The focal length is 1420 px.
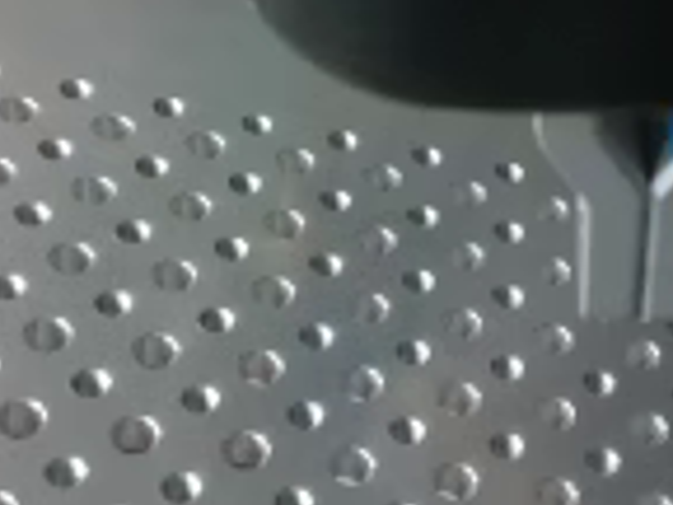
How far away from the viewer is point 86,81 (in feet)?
1.085

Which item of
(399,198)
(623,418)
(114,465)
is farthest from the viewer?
(399,198)

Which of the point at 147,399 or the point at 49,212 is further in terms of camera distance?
the point at 49,212

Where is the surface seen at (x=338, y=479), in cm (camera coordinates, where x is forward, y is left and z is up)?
(26.8, -0.1, -4.2)

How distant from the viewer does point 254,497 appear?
0.862 feet

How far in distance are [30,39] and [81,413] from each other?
106 millimetres

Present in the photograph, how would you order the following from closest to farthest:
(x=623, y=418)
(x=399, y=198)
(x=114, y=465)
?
(x=114, y=465) < (x=623, y=418) < (x=399, y=198)

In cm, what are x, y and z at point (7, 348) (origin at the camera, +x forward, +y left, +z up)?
(27.7, 6.1, -1.8)

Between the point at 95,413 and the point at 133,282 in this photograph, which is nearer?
the point at 95,413

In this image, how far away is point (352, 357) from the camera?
0.288 m

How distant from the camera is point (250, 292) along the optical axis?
0.296 meters

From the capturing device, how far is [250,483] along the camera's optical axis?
26.5 cm

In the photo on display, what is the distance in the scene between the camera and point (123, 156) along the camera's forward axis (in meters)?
0.317

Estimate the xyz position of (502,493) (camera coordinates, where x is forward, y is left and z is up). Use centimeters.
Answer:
(27.1, -3.2, -4.6)

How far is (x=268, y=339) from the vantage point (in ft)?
0.946

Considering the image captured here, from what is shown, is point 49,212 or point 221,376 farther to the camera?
point 49,212

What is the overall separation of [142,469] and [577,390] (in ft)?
0.291

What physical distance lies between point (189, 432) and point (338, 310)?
4.3 cm

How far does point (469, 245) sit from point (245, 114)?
6.1cm

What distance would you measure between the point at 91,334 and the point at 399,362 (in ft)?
0.197

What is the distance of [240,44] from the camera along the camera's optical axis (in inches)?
13.72

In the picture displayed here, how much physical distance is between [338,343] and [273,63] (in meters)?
0.087

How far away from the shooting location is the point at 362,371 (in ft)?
0.942
